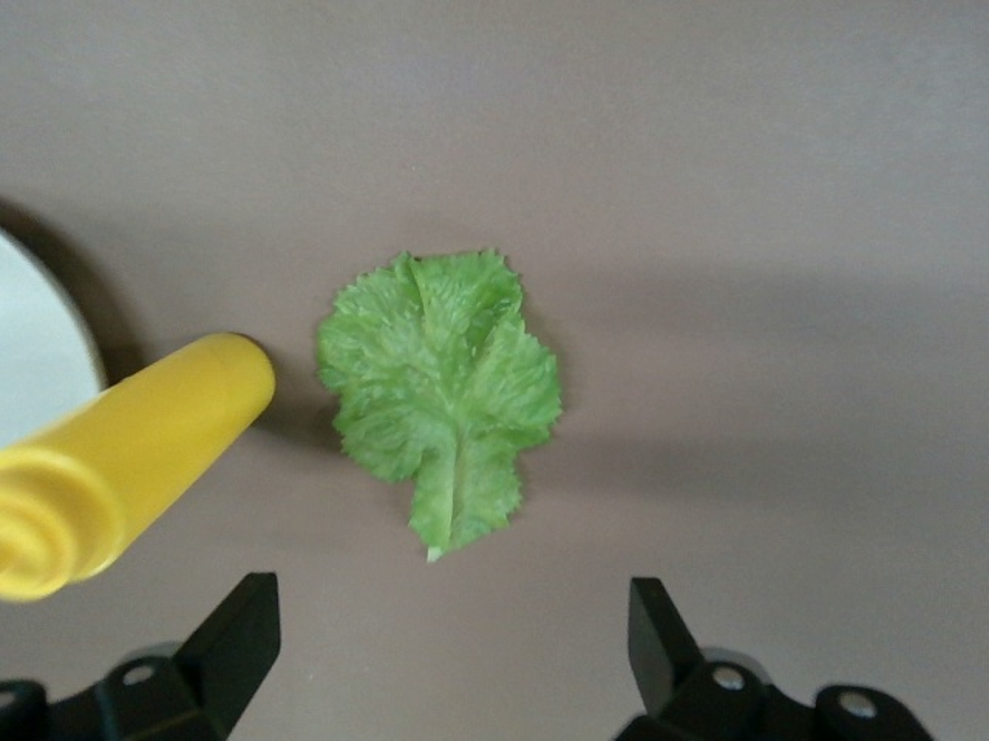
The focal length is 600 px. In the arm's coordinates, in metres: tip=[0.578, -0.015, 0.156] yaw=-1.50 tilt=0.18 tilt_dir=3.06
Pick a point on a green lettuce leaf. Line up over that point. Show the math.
Green lettuce leaf: pixel (438, 371)
Where the gripper would land: (480, 413)
Offset right in the image ~ -0.021 m
Offset up in the image ~ 0.021 m
Image right, in the arm's axes = (cos(yaw), sin(yaw)) = (cos(-1.50), sin(-1.50)) = (0.071, -0.997)
Image up, in the arm's axes = (-sin(yaw), cos(yaw)) = (0.997, 0.071)
Move = offset right * image right + offset up * image up = -0.021 * (0.071, -0.997) + 0.021 * (0.997, 0.071) = (0.019, 0.022) m
Goal = tip + move = (0.578, -0.015) + (0.019, 0.022) = (0.597, 0.007) m
Distance to move = sqrt(0.019**2 + 0.022**2) = 0.029 m
Lined up to begin with (within 0.02 m)? 0.029 >= 0.02, so no
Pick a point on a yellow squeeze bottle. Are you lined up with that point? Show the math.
Yellow squeeze bottle: pixel (95, 477)
Where the gripper would land: (480, 413)
Offset right in the image ~ -0.112 m
Offset up in the image ~ 0.023 m, ignoring height (the point only appears below the landing spot because of the viewpoint)
Image right, in the arm's axes = (cos(yaw), sin(yaw)) = (cos(-1.50), sin(-1.50)) = (0.071, -0.997)
Image up, in the arm's axes = (-sin(yaw), cos(yaw)) = (0.997, 0.071)
Move = offset right * image right + offset up * image up = -0.112 * (0.071, -0.997) + 0.023 * (0.997, 0.071) = (0.015, 0.113) m
Goal = tip + move = (0.578, -0.015) + (0.015, 0.113) = (0.593, 0.098) m
Distance to move = sqrt(0.015**2 + 0.113**2) = 0.114 m
Lined up (within 0.02 m)? 0.114 >= 0.02, so no
